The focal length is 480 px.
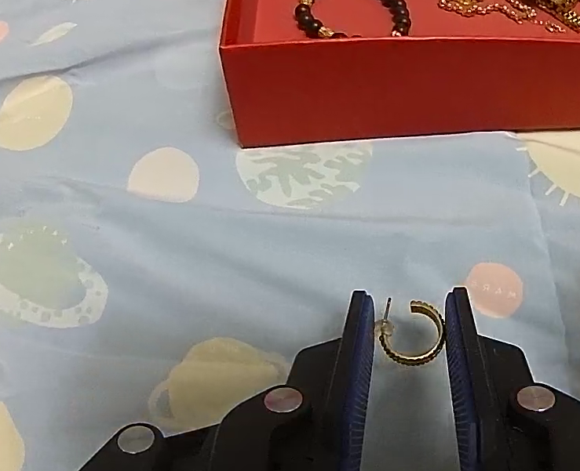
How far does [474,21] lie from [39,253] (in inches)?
9.15

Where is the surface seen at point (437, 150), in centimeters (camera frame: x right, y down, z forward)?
(5.7, -3.3, 18.1)

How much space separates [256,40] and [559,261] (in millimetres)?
168

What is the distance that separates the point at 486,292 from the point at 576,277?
3.5 centimetres

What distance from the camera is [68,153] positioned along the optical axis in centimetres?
19.4

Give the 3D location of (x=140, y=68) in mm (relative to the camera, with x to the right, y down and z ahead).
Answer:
(-75, -76, 217)

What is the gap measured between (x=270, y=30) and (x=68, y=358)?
0.17 metres

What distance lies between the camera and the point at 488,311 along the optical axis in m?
0.15

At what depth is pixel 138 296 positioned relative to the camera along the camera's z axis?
0.16m

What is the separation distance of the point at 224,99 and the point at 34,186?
9.1 cm

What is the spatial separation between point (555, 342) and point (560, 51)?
0.338 ft

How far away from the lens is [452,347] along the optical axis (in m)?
0.10

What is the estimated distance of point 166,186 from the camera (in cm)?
18.2

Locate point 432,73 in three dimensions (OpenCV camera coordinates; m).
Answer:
(0.048, -0.056, 0.155)

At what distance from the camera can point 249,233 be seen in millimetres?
169

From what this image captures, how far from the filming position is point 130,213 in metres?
0.18

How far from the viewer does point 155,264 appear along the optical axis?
16.5 centimetres

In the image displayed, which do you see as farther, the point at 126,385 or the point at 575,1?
the point at 575,1

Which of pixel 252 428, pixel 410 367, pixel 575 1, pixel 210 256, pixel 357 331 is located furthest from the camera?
pixel 575 1

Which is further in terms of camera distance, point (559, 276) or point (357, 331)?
point (559, 276)

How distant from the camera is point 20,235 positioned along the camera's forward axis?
0.570 ft

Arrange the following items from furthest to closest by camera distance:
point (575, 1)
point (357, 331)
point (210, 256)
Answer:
point (575, 1) → point (210, 256) → point (357, 331)
